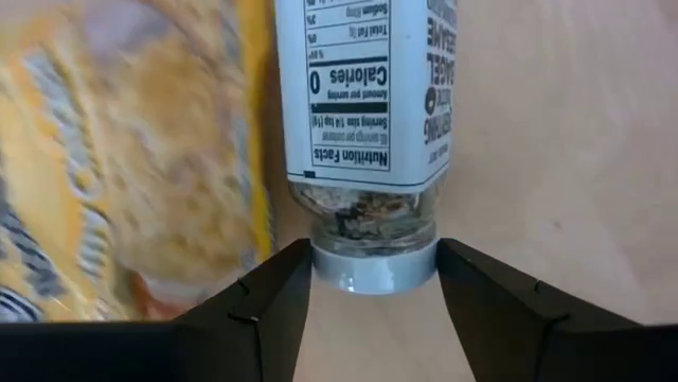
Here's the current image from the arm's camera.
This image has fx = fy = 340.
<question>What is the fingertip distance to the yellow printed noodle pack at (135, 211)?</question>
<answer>7.1 cm in a straight line.</answer>
